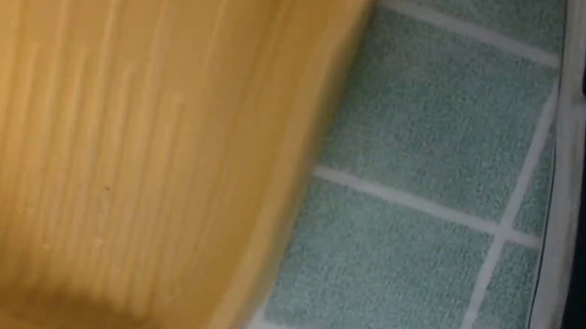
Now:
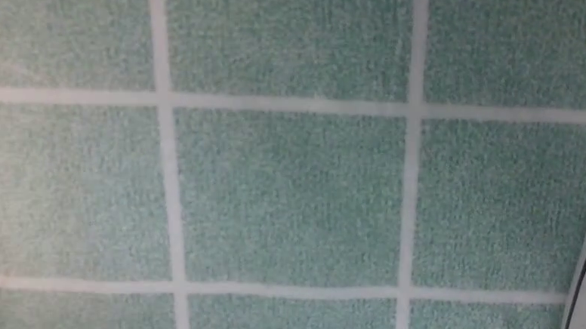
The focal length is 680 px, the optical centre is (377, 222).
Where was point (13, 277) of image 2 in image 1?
[379, 186]
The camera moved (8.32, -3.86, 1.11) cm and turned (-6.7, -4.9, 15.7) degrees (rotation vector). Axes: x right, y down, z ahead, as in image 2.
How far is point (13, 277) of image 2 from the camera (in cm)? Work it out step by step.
Same point in image 1: (379, 186)
Lens distortion: small
Without the rotation = (379, 186) rotated by (6.7, 4.9, -15.7) degrees = (416, 99)
Disparity in x = 416 - 13 = 403 px
Pixels from centre = 416 - 377 = 39 px
Depth = (focal length * move right - pixels from centre * move ahead) / disparity = (680 * 8.32 - 39 * 1.11) / 403 = (5657.6 - 43.29) / 403 = 5614.31 / 403 = 13.9 cm
